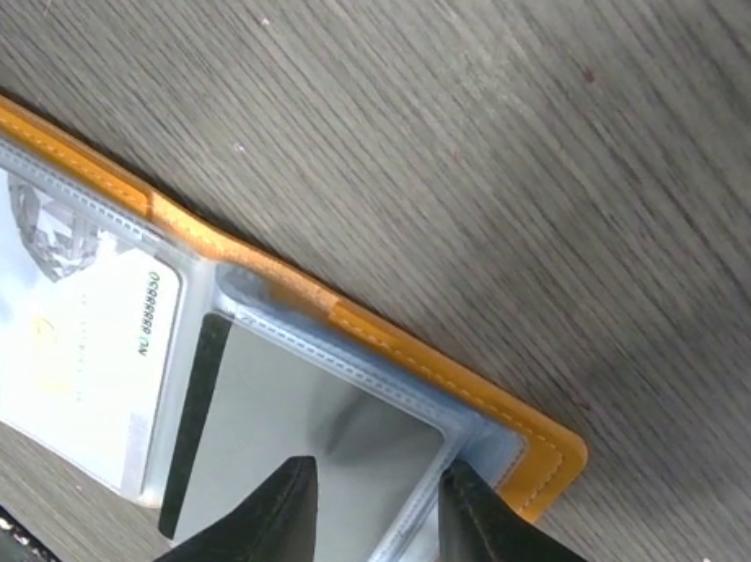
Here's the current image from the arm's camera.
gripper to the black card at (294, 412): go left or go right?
My answer: left.
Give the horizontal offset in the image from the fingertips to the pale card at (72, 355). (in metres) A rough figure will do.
Roughly 0.07 metres left for the pale card at (72, 355).
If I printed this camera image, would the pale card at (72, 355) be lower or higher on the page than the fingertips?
The pale card at (72, 355) is higher in the camera image.
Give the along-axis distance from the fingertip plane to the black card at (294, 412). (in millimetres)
11 millimetres ahead.
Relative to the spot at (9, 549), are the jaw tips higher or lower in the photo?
In the photo, the jaw tips appear higher than the spot at (9, 549).
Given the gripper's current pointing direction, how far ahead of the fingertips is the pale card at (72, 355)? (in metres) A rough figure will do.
0.03 metres along the approach axis.
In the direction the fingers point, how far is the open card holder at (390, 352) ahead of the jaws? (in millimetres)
Around 13 millimetres forward.
